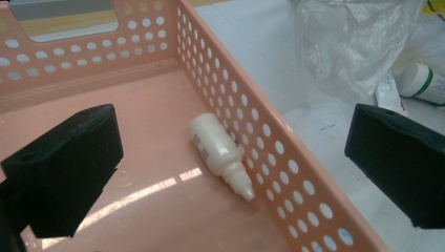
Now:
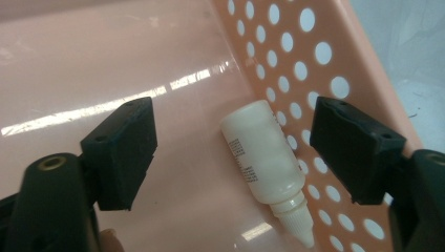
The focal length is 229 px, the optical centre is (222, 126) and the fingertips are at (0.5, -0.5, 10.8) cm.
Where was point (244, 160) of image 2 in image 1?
[201, 145]
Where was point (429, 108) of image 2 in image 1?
[343, 120]
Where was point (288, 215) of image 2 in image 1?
[231, 177]
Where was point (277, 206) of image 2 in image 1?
[224, 171]
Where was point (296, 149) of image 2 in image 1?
[236, 139]
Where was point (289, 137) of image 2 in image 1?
[231, 133]
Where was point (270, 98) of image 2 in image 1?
[218, 114]
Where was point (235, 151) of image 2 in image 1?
[196, 142]
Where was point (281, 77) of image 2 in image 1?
[218, 97]
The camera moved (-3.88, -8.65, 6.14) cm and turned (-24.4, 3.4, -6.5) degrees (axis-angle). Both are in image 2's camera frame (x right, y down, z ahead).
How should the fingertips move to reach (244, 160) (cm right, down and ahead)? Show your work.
In image 1: (201, 145)
Lens distortion: small
Corrected for the turn = (201, 145) rotated by (24.4, -3.4, 6.5) degrees = (189, 41)
Disparity in y = 41 - 160 = -119 px
Pixels from centre = 41 - 126 = -85 px
Depth = (focal length · move down - pixels from centre · move ahead) / disparity = (229 · (-8.65) - (-85) · 6.14) / (-119) = (-1980.85 - (-521.9)) / (-119) = -1458.95 / (-119) = 12.3 cm
Right of the camera = (x - centre x) · depth / focal length = (244 - 222) · 12.3 / 229 = 1.2 cm
Down from the camera = (y - centre y) · depth / focal length = (160 - 126) · 12.3 / 229 = 1.8 cm
Offset = (right, down, depth) - fingertips = (1.2, 1.8, 12.3) - (0.5, -0.5, 10.8) = (0.7, 2.3, 1.5) cm
Between the fingers? no
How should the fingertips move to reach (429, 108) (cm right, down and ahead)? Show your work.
In image 1: (343, 120)
Lens distortion: small
Corrected for the turn = (343, 120) rotated by (24.4, -3.4, 6.5) degrees = (342, 32)
Disparity in x = 342 - 429 = -87 px
Pixels from centre = 342 - 222 = 120 px
Depth = (focal length · move right - pixels from centre · move ahead) / disparity = (229 · (-3.88) - 120 · 6.14) / (-87) = (-888.52 - 736.8) / (-87) = -1625.32 / (-87) = 18.7 cm
Right of the camera ≈ 17.1 cm
Down from the camera ≈ -1.5 cm
Offset = (right, down, depth) - fingertips = (17.1, -1.5, 18.7) - (0.5, -0.5, 10.8) = (16.6, -1.0, 7.9) cm
Between the fingers? no
